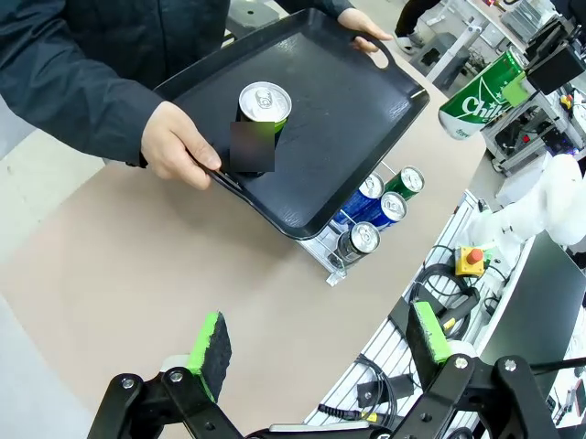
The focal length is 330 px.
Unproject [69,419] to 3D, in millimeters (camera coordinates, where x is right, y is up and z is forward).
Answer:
(-968, -847, 1018)

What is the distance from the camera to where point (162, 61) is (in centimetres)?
53.2

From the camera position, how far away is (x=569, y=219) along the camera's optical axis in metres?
0.566

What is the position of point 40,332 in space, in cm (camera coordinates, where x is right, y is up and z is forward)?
(-44.3, -19.1, 44.1)

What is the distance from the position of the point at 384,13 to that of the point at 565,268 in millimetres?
2630

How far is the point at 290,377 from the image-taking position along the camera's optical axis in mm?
538

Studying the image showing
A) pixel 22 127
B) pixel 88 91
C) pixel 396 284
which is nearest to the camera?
pixel 88 91

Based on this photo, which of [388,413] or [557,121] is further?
[557,121]

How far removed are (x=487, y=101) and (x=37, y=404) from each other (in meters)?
1.777

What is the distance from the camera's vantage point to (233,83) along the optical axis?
474mm

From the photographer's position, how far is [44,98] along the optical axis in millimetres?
340

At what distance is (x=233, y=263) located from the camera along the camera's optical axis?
578 millimetres

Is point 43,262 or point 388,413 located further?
point 388,413

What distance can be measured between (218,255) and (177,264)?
75 millimetres

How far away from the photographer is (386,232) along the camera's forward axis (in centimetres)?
68.3

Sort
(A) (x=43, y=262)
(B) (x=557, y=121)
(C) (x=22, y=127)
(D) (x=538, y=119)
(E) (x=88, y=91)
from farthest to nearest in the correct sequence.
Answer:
(D) (x=538, y=119), (B) (x=557, y=121), (C) (x=22, y=127), (A) (x=43, y=262), (E) (x=88, y=91)

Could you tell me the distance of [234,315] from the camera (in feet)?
1.801

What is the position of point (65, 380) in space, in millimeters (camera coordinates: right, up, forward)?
(-390, -270, 429)

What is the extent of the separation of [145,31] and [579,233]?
3.184 feet

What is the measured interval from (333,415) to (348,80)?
2.250 ft

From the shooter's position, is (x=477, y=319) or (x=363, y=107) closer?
(x=363, y=107)

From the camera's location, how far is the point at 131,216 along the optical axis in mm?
554

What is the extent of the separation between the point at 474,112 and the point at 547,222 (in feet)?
1.843
